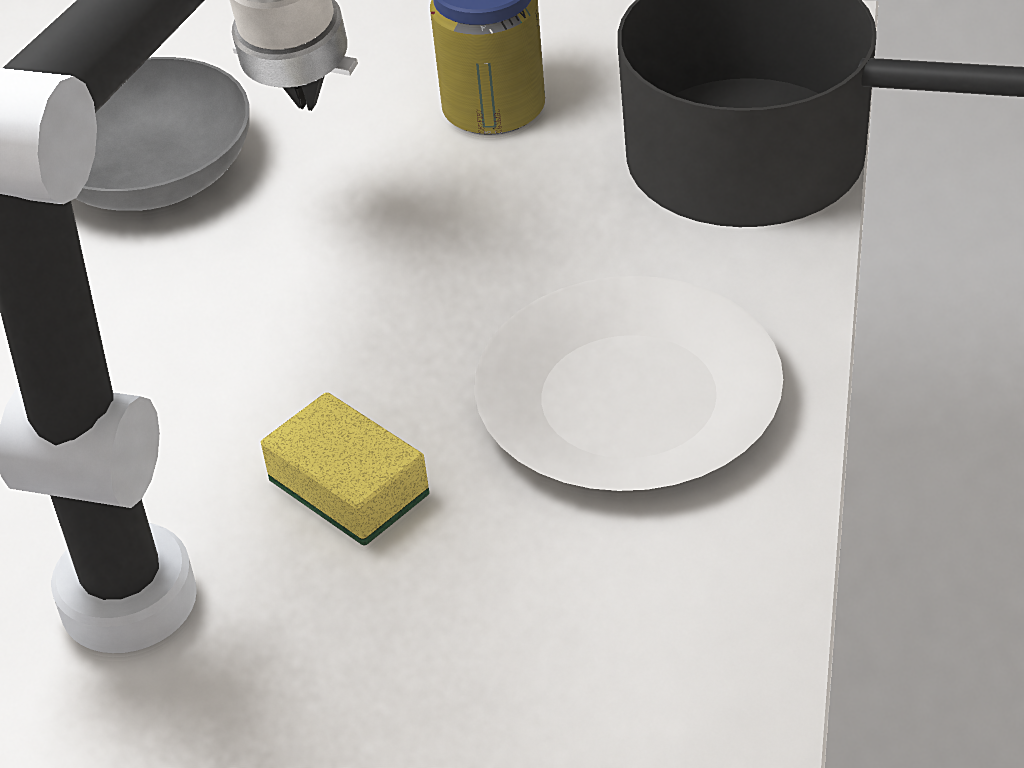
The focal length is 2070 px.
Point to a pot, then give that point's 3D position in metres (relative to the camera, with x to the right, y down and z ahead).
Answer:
(756, 71), at (0.206, -0.263, 1.740)

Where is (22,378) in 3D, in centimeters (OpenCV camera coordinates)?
(-28.9, -0.3, 122.0)

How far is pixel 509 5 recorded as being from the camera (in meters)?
1.640

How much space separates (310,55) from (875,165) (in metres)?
1.494

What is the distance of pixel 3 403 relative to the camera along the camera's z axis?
153.2 centimetres

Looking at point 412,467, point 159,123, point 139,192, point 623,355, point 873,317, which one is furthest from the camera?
point 873,317

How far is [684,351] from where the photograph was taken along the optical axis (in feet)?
4.961

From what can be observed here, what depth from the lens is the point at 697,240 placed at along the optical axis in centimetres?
160.7

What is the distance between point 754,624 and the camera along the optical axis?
133.0 cm

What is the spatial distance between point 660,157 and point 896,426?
38.33 inches

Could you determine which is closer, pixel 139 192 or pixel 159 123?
pixel 139 192

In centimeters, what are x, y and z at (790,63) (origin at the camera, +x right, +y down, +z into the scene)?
(23.2, -26.7, 172.4)

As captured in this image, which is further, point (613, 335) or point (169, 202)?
point (169, 202)

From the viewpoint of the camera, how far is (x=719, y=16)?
1704mm

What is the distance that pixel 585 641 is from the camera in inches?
52.38

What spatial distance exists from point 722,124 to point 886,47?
61.93 inches

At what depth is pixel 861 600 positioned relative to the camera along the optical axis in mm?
2296

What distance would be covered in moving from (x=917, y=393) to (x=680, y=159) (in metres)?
1.019

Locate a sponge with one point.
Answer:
(345, 468)
